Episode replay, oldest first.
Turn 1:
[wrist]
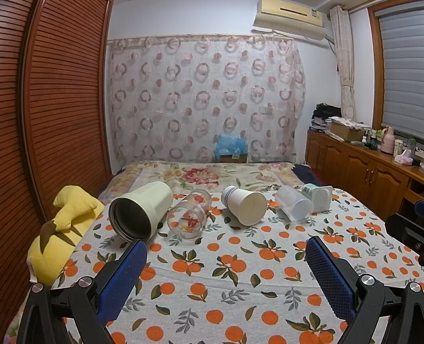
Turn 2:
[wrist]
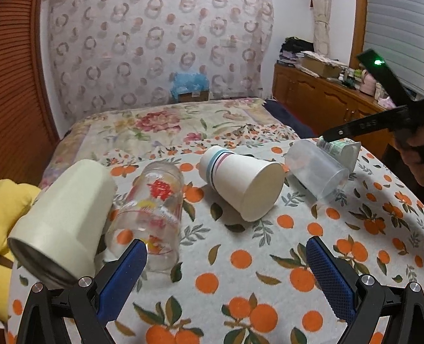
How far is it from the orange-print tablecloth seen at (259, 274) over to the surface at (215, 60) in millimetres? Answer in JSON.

{"value_mm": 2073}

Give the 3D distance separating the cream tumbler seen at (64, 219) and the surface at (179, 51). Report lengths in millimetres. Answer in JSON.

{"value_mm": 2001}

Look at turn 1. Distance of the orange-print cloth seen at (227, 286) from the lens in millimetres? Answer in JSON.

{"value_mm": 237}

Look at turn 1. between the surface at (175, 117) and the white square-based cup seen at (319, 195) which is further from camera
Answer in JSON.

{"value": "surface at (175, 117)"}

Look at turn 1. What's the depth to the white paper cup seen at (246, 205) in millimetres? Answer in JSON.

{"value_mm": 362}

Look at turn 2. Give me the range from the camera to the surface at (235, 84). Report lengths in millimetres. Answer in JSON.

{"value_mm": 1995}

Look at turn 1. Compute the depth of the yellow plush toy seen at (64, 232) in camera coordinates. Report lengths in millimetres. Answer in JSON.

{"value_mm": 447}

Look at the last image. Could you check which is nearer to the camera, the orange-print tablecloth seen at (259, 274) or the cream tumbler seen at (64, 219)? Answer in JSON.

{"value": "cream tumbler"}

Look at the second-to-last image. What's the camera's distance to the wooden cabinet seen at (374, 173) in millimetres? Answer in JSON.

{"value_mm": 1159}

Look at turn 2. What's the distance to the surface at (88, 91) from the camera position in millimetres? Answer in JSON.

{"value_mm": 1608}

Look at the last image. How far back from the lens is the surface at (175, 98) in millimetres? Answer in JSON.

{"value_mm": 1787}

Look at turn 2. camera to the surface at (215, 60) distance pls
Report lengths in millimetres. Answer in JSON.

{"value_mm": 1817}

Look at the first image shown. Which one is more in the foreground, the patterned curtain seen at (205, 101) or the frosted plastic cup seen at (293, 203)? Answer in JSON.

{"value": "frosted plastic cup"}

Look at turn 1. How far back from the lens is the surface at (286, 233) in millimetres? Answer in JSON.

{"value_mm": 348}

